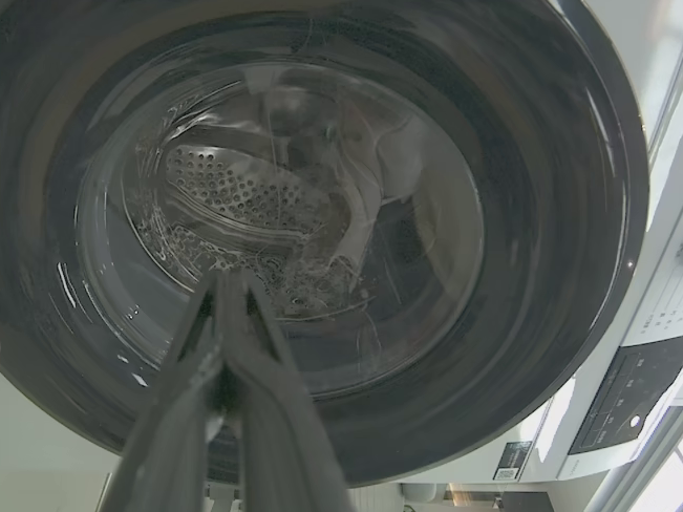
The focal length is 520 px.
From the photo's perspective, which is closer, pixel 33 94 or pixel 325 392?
pixel 33 94

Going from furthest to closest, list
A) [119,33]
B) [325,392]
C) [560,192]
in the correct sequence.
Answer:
[325,392] > [560,192] > [119,33]

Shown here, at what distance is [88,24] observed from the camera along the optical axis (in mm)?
241

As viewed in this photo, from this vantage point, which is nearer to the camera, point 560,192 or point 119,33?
point 119,33

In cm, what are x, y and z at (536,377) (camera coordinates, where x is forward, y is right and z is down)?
(37.9, 12.5, 8.0)

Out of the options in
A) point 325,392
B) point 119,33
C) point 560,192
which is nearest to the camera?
point 119,33

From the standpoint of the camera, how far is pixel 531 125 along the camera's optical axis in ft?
1.001

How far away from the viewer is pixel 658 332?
1.311 ft

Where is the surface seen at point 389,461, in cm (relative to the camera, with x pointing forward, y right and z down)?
(42.5, 3.6, 16.0)

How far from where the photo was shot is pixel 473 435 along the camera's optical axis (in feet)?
1.319

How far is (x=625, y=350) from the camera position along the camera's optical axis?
0.403m

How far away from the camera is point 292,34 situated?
275 millimetres

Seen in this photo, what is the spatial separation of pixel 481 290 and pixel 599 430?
0.520ft

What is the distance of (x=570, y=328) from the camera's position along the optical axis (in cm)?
36.2

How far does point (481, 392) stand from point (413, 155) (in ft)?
0.576

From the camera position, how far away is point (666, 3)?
0.292m

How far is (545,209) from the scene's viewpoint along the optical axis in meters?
0.337

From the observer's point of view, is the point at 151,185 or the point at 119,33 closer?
the point at 119,33

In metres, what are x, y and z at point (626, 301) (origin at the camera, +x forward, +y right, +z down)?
(0.383, 0.182, 0.029)

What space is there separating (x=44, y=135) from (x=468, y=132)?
250 mm

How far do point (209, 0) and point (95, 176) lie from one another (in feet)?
0.477

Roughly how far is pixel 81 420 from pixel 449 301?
1.019ft

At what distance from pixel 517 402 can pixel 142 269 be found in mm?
289
